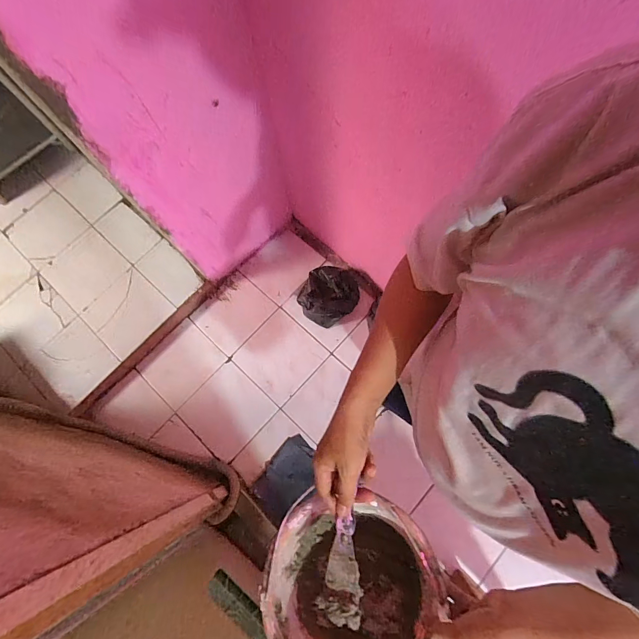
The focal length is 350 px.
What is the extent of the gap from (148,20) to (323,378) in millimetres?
1132

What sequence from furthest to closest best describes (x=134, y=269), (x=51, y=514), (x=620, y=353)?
(x=134, y=269)
(x=51, y=514)
(x=620, y=353)

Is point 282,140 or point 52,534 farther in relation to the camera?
point 282,140

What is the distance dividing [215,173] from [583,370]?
3.860ft

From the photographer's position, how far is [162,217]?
42.89 inches

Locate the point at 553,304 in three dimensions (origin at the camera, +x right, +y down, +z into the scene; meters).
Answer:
(0.149, -0.009, 0.226)

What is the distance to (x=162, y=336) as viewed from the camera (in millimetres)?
1461

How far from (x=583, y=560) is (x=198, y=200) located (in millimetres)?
1224

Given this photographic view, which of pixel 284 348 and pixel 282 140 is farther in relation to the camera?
pixel 284 348

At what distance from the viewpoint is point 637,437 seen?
206mm

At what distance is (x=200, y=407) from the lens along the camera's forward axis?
4.657 ft

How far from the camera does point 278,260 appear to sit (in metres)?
1.563

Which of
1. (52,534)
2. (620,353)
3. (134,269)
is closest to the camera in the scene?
(620,353)

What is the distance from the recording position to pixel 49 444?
1062 millimetres

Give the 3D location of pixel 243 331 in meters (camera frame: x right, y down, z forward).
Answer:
(-0.322, 0.051, 1.500)

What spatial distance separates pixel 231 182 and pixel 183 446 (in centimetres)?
99.7

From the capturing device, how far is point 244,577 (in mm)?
1131

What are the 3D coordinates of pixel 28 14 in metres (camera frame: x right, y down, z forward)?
(-0.485, -0.509, 0.593)

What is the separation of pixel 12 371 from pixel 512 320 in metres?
1.794

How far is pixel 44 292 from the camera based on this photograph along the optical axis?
1503mm

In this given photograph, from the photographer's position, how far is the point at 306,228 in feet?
5.040

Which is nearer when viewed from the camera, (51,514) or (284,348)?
(51,514)

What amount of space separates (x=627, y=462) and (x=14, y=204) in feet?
7.441
